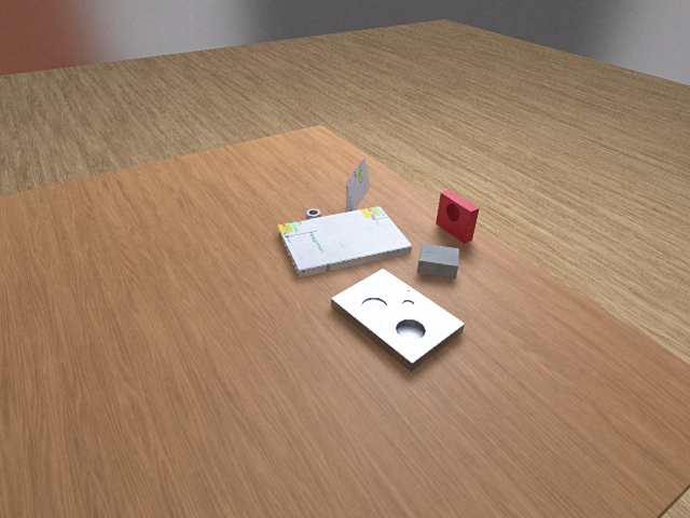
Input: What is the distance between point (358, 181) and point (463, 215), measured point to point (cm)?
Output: Approximately 22.6 centimeters
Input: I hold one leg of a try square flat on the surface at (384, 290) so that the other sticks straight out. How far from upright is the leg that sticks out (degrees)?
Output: Approximately 0°
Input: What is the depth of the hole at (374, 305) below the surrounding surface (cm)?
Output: Approximately 0.5 centimeters
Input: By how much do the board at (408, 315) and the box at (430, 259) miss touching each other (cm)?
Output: Approximately 5.0 centimeters
